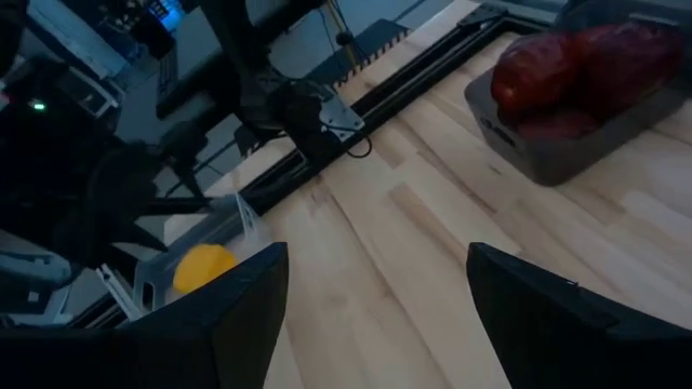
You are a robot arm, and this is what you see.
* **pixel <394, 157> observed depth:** 52 cm.
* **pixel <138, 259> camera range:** 55 cm.
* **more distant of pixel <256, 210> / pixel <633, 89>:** Pixel <256, 210>.
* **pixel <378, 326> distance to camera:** 38 cm.
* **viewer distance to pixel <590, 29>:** 34 cm.
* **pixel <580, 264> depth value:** 32 cm.
